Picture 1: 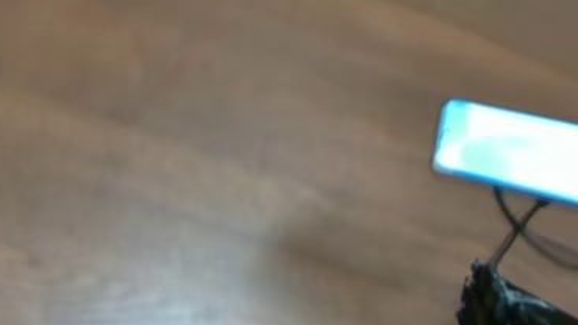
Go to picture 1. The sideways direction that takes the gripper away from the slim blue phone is left.
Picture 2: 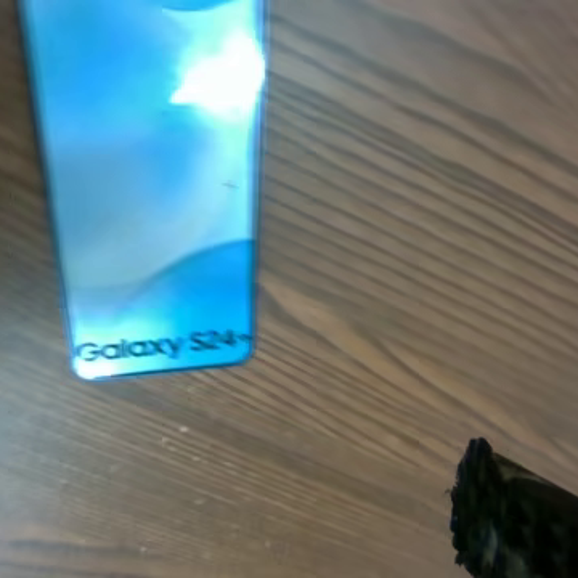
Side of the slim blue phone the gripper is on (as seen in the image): right
